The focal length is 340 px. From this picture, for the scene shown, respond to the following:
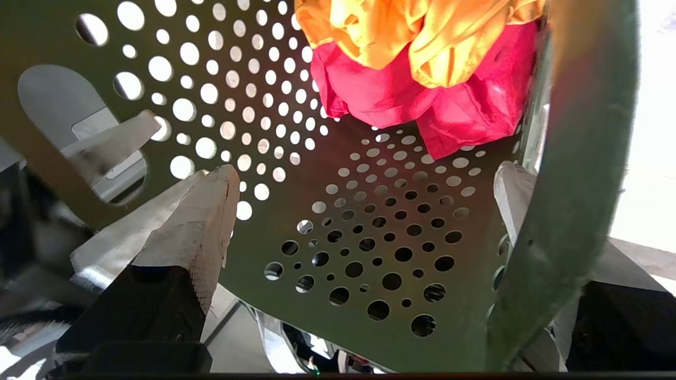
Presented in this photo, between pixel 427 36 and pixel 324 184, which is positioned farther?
pixel 324 184

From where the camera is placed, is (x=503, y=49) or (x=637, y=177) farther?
(x=637, y=177)

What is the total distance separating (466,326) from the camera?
25.5 cm

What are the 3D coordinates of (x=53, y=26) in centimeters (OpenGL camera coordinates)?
(-17.4, 10.1, -20.4)

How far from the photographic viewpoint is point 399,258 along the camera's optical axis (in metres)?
0.326

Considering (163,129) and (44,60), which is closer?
(44,60)

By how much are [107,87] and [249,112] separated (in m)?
0.138

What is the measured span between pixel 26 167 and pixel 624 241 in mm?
597

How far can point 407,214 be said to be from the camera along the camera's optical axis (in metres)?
0.356

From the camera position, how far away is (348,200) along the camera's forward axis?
394 mm

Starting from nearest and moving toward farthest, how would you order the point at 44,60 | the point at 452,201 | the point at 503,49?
the point at 44,60 → the point at 503,49 → the point at 452,201

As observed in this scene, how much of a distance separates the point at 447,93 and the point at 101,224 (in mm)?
307

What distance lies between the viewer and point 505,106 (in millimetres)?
298

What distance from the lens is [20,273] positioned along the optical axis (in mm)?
161

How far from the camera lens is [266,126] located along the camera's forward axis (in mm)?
378

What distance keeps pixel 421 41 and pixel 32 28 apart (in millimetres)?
240

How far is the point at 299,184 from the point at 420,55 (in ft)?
0.708

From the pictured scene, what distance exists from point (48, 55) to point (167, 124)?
9.0cm

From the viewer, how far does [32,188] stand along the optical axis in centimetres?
18.2

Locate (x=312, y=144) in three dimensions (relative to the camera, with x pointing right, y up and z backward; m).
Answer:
(-0.032, 0.059, -0.428)

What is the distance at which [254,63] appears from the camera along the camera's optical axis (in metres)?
0.346

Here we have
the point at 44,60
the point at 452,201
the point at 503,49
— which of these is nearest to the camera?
the point at 44,60

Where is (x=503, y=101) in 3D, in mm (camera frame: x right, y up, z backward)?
(146, 80, -296)
